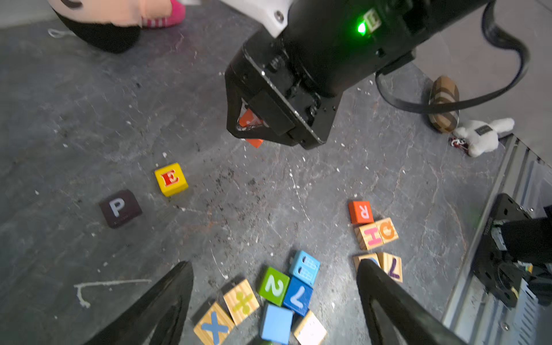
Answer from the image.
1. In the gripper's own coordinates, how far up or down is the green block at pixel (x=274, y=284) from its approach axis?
5.1 inches down
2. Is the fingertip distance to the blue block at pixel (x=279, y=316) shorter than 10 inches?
yes
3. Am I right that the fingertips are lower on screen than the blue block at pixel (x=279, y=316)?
no
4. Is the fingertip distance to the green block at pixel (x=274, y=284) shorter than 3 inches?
no
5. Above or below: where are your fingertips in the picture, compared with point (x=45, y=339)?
above
